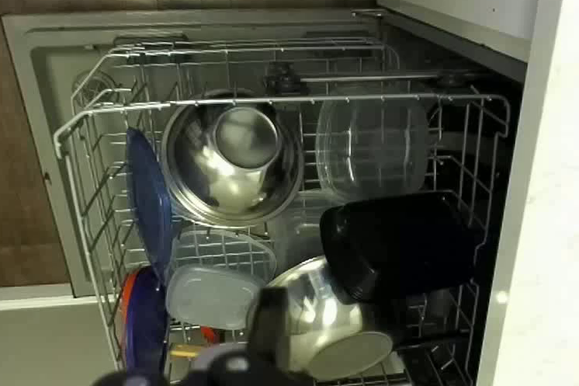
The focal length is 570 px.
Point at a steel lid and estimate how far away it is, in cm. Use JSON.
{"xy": [229, 169], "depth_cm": 75.4}
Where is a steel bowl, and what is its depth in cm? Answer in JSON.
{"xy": [329, 325], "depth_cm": 82.4}
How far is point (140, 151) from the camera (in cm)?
75.8
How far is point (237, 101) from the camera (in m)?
0.678
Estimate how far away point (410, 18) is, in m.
0.872
